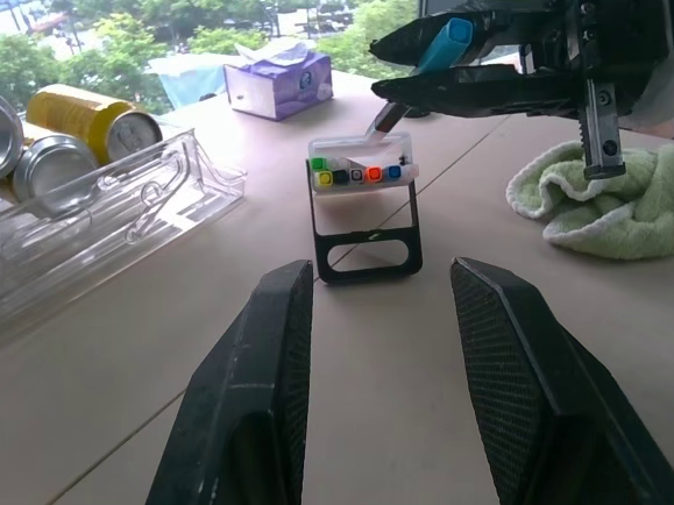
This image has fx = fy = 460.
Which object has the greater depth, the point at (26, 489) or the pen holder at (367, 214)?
The pen holder at (367, 214)
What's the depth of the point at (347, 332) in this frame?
304 mm
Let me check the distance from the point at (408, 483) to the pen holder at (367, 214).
212 mm
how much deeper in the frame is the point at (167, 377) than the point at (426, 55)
73 mm
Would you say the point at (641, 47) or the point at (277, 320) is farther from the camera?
The point at (641, 47)
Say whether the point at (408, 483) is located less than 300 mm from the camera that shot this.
Yes
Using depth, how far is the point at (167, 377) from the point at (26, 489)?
83 mm
